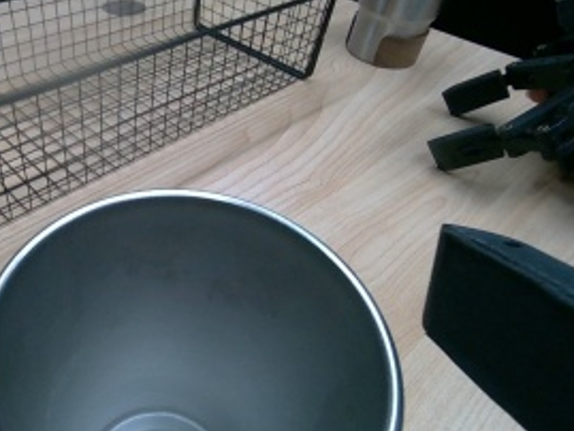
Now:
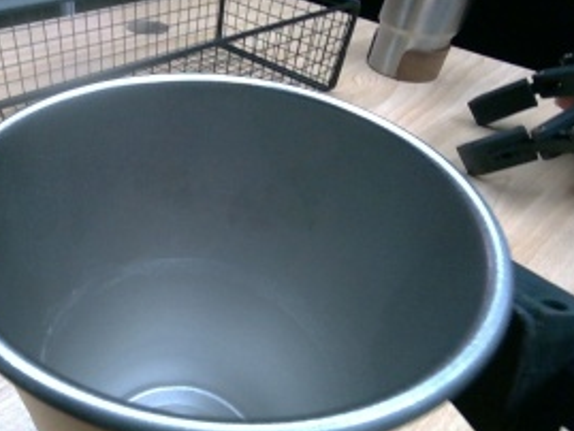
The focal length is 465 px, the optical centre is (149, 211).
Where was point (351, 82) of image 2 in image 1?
[328, 68]
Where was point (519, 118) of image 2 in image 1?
[491, 109]
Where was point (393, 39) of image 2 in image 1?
[372, 24]
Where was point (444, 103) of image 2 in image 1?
[421, 91]
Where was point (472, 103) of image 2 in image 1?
[447, 93]
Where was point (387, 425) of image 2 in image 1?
out of view
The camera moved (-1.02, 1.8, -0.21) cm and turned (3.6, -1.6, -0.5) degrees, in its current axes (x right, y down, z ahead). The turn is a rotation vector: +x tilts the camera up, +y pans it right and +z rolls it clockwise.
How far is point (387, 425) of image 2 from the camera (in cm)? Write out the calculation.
Same point in image 1: out of view, so can't triangulate
Depth ≈ 4.4 cm
